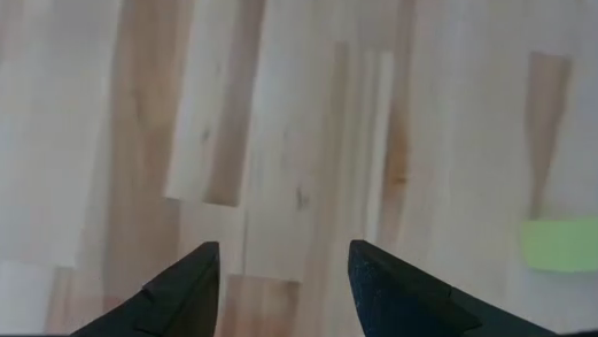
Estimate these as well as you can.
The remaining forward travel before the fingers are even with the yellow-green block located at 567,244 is 9 centimetres.
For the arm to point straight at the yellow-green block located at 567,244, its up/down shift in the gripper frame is 4 centimetres down.
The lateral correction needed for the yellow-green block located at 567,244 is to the right.
